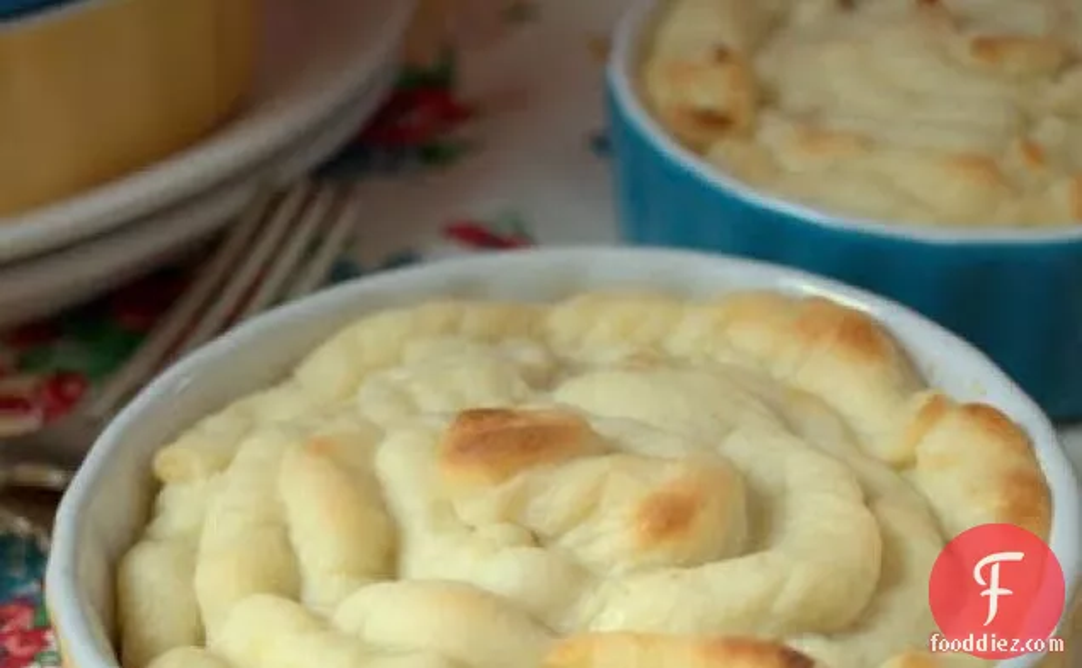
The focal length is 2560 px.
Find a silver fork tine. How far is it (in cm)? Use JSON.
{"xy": [242, 281], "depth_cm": 34.1}
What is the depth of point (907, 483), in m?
0.273
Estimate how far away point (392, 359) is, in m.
0.293
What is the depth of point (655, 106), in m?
0.345
